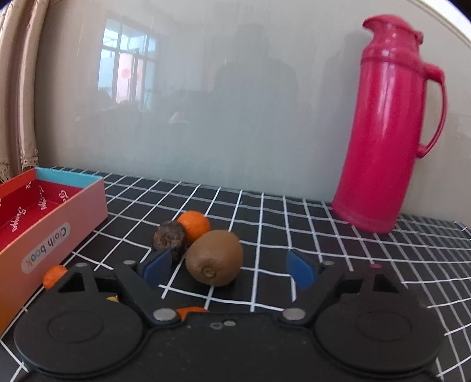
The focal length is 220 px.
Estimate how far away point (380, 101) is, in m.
0.247
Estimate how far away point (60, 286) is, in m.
0.061
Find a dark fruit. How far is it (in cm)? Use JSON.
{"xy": [170, 234], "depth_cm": 20.5}
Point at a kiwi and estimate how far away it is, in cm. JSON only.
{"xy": [215, 257], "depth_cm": 17.1}
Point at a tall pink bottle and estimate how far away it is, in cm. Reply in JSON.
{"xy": [385, 146], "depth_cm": 26.3}
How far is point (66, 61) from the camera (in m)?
0.355
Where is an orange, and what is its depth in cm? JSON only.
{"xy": [197, 224], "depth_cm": 22.7}
